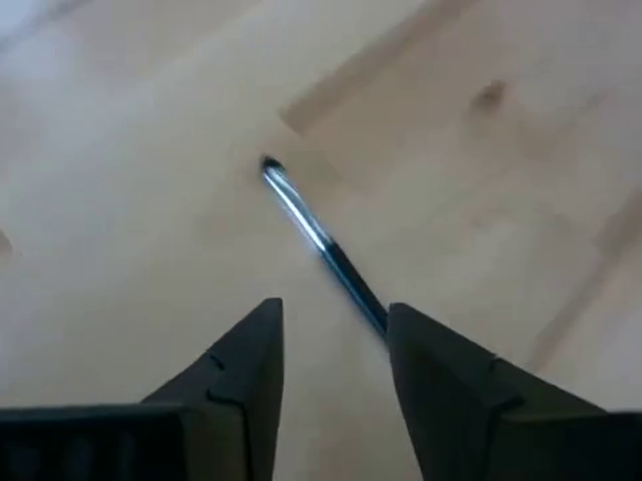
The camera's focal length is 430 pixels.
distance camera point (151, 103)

15.8 centimeters

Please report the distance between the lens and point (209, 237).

14.2 centimeters

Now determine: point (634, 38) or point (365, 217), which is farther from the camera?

Point (634, 38)

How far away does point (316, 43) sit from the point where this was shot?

17.5 centimeters

